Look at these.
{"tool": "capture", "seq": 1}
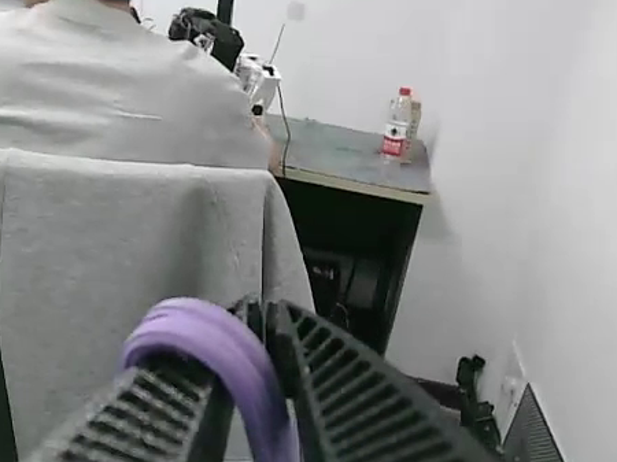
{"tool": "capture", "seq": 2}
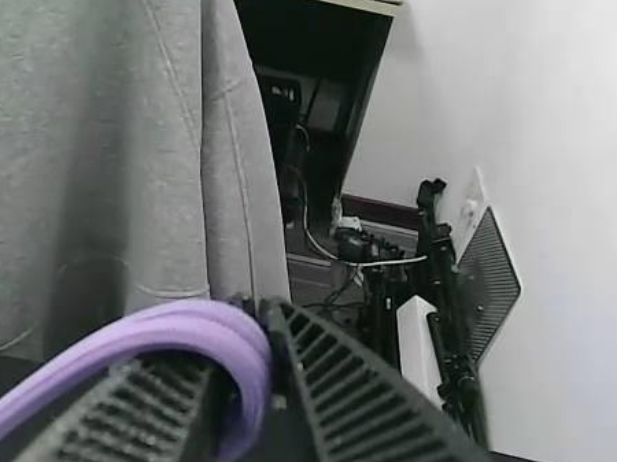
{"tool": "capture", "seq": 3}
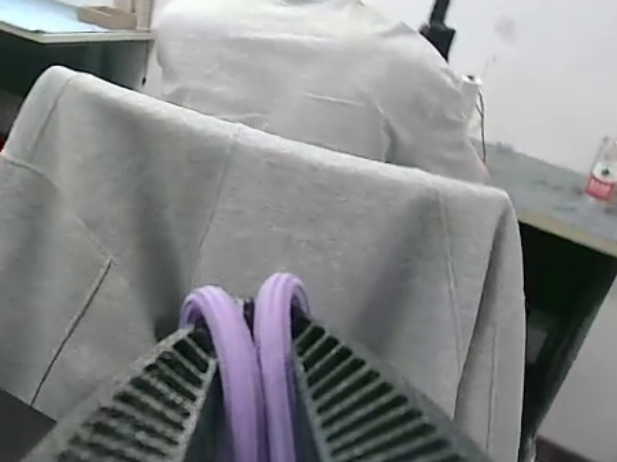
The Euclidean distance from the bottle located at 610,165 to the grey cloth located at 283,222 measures 1303mm.
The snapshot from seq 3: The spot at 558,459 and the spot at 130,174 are 1541mm apart.
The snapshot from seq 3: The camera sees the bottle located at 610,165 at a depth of 1576mm.
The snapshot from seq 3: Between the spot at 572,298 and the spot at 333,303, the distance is 1190mm.
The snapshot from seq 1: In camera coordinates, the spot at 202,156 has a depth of 778mm.
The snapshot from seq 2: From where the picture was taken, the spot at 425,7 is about 1525mm away.
